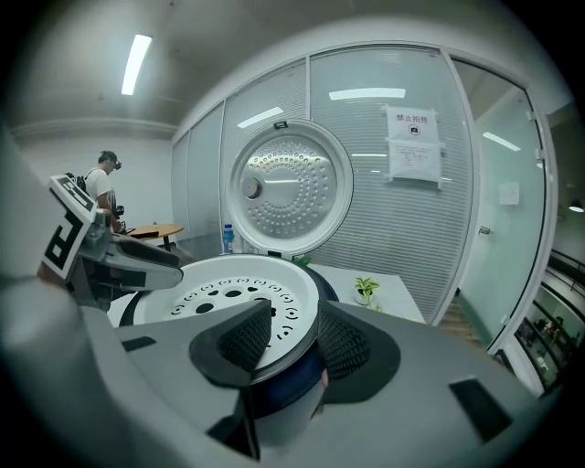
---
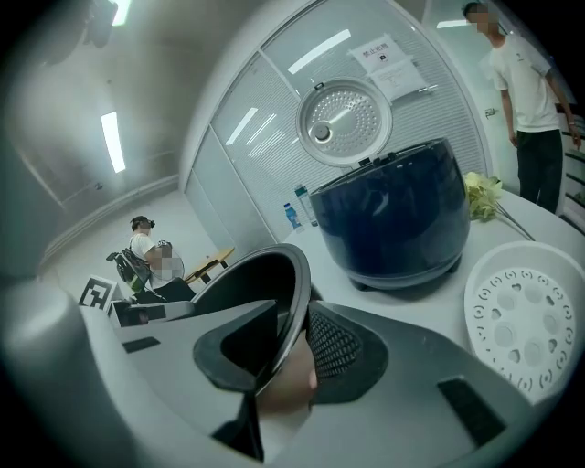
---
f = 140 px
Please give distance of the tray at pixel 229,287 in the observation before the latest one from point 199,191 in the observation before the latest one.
Just about 2.082m.
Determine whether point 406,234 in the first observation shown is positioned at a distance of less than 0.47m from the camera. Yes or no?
No.
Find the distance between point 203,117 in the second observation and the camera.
Estimated at 1.390m.
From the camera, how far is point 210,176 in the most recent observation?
Depth: 1.924m.
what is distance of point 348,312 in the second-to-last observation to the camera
0.079m, roughly.
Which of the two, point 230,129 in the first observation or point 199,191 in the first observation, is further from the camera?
I think point 199,191 in the first observation.
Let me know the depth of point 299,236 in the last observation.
Somewhere near 0.793m.
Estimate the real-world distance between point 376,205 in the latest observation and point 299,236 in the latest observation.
That's roughly 0.659m.
